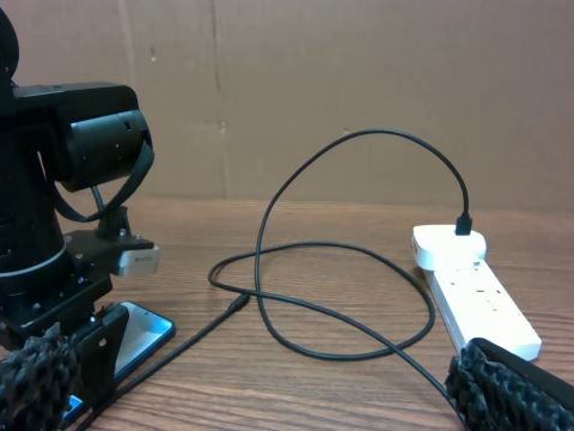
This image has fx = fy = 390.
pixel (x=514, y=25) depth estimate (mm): 504
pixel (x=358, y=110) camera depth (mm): 571
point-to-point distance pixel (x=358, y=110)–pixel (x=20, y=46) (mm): 536
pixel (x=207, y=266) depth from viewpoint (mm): 466
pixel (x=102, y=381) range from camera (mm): 274
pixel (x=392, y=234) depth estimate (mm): 532
